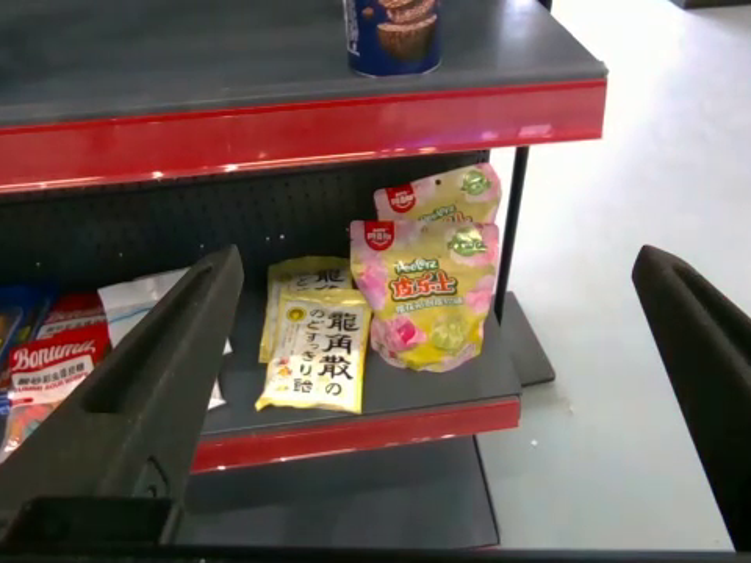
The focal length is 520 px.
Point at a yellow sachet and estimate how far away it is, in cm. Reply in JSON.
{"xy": [315, 338], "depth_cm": 70.2}
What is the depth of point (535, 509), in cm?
107.1
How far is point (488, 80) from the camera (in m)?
0.347
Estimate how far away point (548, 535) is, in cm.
103.9
